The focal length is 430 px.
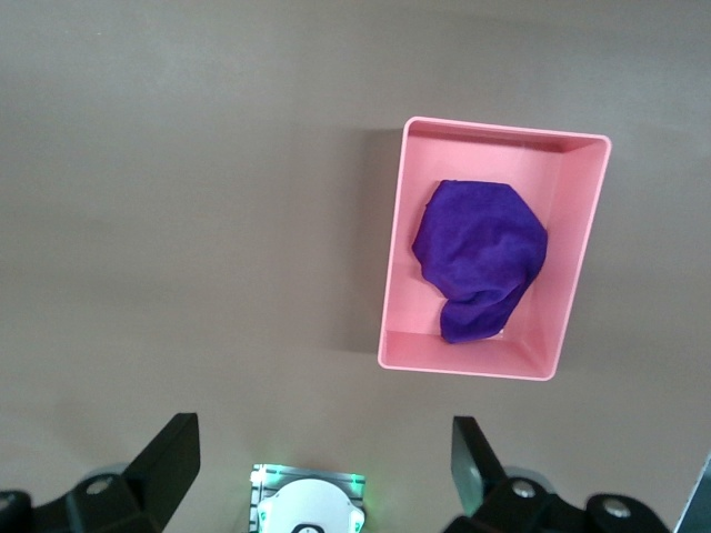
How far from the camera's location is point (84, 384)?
698mm

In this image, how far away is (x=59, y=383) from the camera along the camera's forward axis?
69.7 cm

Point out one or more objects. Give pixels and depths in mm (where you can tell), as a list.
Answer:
- pink bin [393, 289]
- cloth [480, 255]: 597 mm

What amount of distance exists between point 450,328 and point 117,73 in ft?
1.905

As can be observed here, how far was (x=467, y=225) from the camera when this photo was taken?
0.600 meters

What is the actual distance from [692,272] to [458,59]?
469 millimetres

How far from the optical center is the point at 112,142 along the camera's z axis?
1.930ft

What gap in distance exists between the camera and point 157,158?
594 mm

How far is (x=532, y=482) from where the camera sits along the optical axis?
0.344ft

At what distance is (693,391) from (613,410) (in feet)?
0.422

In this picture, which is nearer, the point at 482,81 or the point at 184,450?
the point at 184,450

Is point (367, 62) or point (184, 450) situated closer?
point (184, 450)

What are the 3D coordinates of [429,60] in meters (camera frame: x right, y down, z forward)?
(0.093, -0.271, 0.557)

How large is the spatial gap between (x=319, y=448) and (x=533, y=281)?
445 mm

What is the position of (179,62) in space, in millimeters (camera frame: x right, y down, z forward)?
(-235, -270, 560)

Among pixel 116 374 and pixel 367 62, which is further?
pixel 116 374

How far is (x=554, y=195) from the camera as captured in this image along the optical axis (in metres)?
0.602

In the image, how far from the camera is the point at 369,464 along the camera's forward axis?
739 mm
